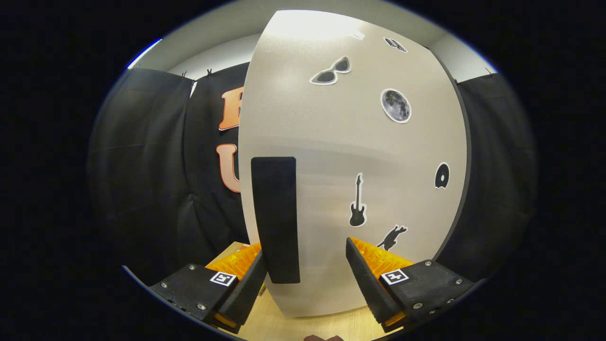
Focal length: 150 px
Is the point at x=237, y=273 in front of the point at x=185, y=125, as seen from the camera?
yes
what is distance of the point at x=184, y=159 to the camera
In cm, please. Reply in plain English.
I'd estimate 70.5 centimetres.
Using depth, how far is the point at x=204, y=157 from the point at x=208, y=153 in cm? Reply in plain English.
Around 3.6 centimetres.
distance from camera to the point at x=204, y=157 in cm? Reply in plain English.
It's about 71.7 centimetres away.
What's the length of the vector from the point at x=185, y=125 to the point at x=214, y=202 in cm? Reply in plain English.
approx 60.2 centimetres
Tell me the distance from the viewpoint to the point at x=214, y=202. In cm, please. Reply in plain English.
Estimated at 74.0 centimetres.
